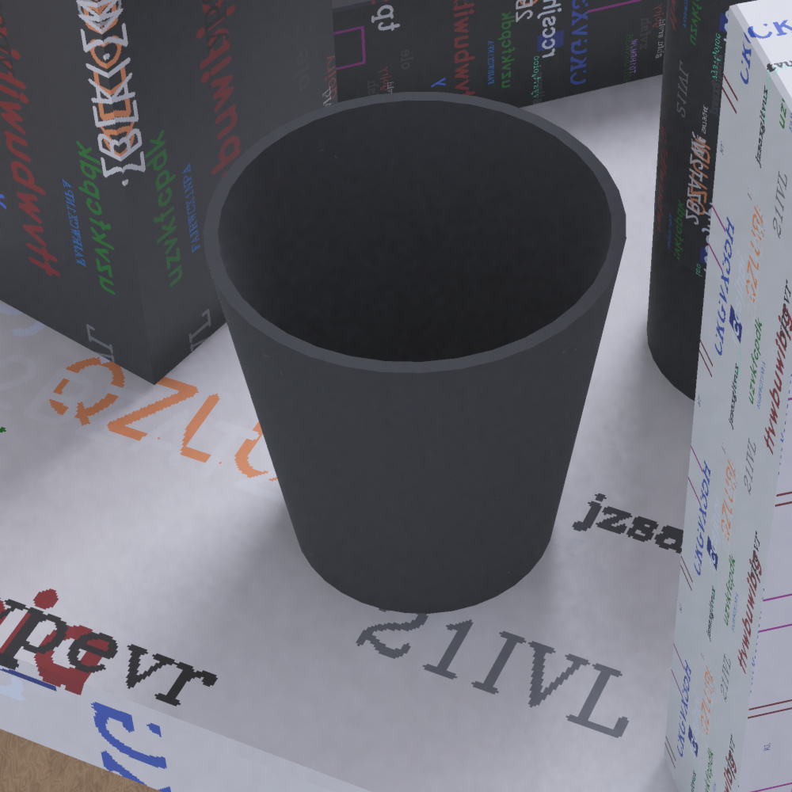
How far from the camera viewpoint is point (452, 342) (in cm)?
53.8

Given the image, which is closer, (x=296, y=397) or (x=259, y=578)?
(x=296, y=397)

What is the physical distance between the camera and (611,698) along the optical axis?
0.497 meters

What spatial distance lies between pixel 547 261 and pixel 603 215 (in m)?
0.032

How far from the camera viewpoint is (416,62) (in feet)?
2.017

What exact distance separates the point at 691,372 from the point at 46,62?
167 millimetres

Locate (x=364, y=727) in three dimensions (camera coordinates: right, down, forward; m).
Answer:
(-0.007, 0.070, 0.494)

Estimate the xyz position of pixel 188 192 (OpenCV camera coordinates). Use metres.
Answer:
(-0.048, -0.047, 0.543)

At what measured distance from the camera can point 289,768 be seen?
1.603 feet

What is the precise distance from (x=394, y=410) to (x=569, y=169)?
73 millimetres

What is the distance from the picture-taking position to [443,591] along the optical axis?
1.667 ft

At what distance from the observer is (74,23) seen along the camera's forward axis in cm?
49.5

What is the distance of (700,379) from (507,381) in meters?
0.057

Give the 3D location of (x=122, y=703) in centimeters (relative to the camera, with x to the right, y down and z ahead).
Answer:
(-5.9, 6.6, 50.1)

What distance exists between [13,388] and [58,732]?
0.093 meters

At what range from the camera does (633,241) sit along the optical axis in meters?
0.599

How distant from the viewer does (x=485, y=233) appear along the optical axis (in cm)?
51.7

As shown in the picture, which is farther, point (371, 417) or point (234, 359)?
point (234, 359)

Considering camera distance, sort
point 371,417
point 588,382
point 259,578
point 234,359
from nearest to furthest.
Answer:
point 371,417, point 588,382, point 259,578, point 234,359

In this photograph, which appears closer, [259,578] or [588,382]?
[588,382]

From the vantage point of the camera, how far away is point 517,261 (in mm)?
516

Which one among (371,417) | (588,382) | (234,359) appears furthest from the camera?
(234,359)

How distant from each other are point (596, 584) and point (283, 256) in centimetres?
10.1
